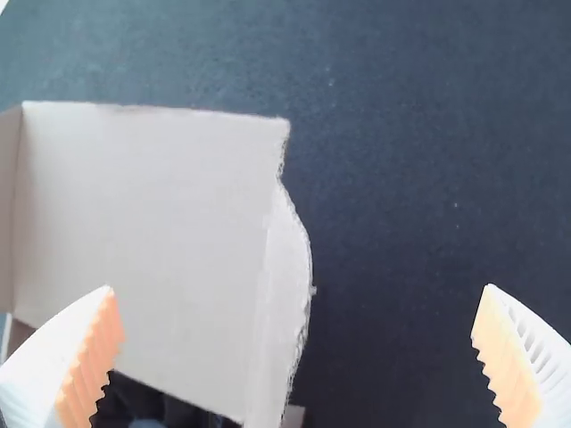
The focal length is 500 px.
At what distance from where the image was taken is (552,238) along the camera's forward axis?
279 millimetres

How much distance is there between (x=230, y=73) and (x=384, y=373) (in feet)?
0.822

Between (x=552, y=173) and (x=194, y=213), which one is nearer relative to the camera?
(x=194, y=213)

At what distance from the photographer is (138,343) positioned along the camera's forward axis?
21.2 cm

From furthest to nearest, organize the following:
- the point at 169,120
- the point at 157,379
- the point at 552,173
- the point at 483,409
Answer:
the point at 552,173 > the point at 483,409 > the point at 157,379 > the point at 169,120

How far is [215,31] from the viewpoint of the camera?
388 millimetres

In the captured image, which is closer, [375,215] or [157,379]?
[157,379]

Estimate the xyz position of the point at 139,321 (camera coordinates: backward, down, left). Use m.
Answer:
(-0.210, 0.044, 0.069)

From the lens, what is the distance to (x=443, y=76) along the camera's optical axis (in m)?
0.327

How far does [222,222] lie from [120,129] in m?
0.063

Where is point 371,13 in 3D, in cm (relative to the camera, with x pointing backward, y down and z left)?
(-35.6, -16.9, -6.3)

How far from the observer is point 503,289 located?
27.9 cm

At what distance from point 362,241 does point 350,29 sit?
17.0 centimetres

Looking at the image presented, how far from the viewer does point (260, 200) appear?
181 millimetres

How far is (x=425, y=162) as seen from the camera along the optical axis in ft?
1.030

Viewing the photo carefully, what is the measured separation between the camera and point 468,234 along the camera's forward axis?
0.294 meters

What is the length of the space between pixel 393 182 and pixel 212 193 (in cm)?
16.1

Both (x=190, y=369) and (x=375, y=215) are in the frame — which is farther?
(x=375, y=215)

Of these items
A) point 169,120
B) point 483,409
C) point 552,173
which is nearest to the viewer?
point 169,120

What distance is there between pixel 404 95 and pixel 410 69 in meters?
0.023

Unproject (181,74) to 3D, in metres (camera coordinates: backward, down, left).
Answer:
(-0.384, -0.125, 0.092)

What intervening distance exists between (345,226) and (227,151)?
0.485 ft

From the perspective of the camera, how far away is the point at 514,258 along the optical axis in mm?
282
